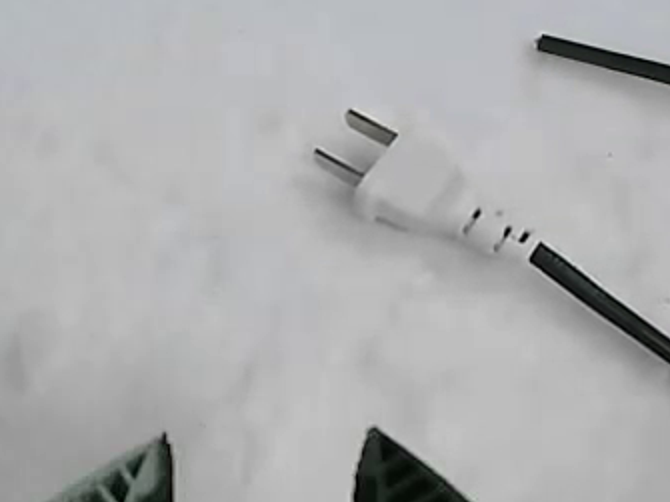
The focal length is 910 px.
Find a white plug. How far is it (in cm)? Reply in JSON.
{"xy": [415, 189], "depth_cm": 17.7}
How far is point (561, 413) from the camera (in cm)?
16.8
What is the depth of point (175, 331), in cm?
18.0
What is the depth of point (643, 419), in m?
0.167
